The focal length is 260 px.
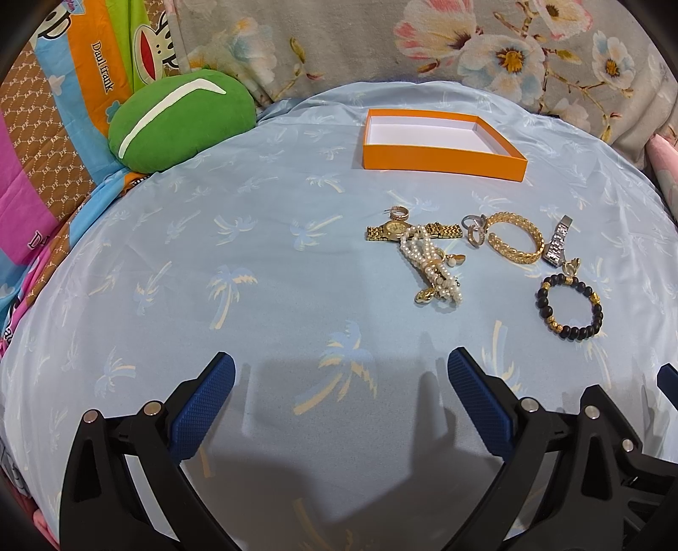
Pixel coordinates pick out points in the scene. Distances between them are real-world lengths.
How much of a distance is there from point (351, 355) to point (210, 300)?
10.9 centimetres

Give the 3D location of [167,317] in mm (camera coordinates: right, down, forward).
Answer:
(-129, 32, 164)

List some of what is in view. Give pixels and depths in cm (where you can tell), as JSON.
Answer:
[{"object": "gold watch", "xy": [392, 230], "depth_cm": 19.6}, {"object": "empty orange box", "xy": [441, 159], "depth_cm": 26.2}, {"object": "black bead bracelet", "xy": [570, 307]}, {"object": "pearl strand", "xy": [432, 267]}, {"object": "green cushion", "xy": [178, 119], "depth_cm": 39.1}, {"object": "silver watch", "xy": [557, 244], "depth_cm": 16.8}]

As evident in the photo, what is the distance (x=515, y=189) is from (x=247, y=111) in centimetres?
55.5

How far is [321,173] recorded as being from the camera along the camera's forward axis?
0.955 feet

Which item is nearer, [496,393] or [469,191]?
[496,393]

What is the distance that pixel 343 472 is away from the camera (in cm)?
9.4

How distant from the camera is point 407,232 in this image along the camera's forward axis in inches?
7.36

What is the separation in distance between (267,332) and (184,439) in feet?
0.304

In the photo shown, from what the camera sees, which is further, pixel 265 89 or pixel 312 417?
pixel 265 89

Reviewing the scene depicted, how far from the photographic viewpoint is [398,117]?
1.297 feet

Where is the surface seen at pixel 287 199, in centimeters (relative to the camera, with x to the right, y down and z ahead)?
(-5.2, -7.7, 25.4)

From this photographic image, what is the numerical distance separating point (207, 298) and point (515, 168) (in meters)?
0.348

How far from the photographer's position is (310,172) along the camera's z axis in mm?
294

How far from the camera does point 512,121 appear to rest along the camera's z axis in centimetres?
35.5

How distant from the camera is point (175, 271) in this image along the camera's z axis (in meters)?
0.198

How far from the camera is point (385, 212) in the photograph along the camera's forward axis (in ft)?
0.733

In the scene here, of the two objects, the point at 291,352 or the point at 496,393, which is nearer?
the point at 496,393
